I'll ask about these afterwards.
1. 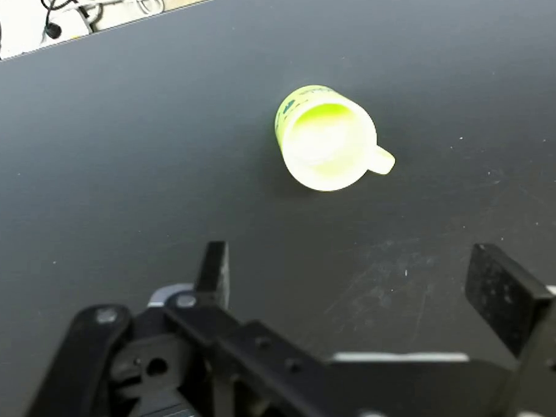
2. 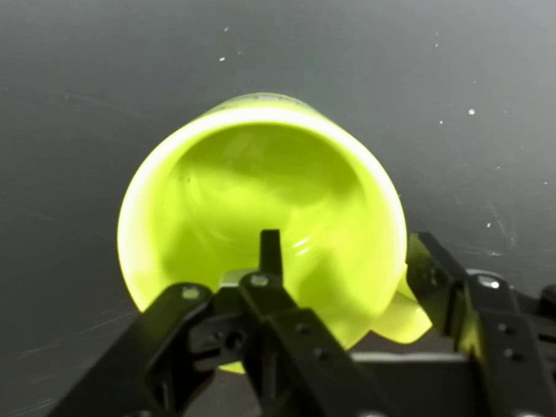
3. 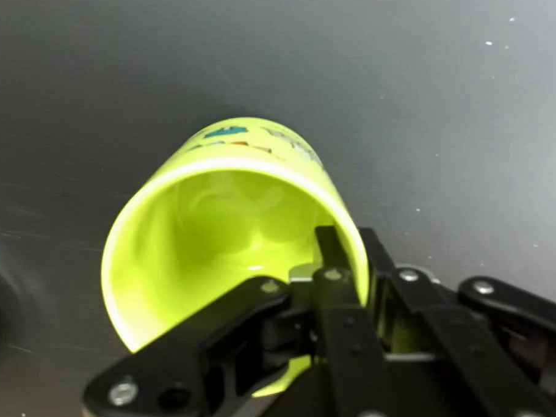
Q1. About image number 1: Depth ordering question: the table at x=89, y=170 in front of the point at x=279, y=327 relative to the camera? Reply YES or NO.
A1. YES.

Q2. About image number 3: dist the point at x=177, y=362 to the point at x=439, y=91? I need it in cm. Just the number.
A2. 18.2

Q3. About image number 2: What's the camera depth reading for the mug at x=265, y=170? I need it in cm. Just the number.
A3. 21.7

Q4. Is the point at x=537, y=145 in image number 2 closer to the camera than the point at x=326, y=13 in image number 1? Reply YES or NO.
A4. YES.

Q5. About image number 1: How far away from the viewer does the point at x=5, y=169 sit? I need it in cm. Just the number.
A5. 48.2

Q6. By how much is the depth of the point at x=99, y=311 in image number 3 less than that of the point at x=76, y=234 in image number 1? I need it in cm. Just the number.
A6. 25.0

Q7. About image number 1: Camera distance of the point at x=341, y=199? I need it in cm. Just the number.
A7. 53.4

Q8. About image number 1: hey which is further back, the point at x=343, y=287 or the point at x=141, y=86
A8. point at x=343, y=287

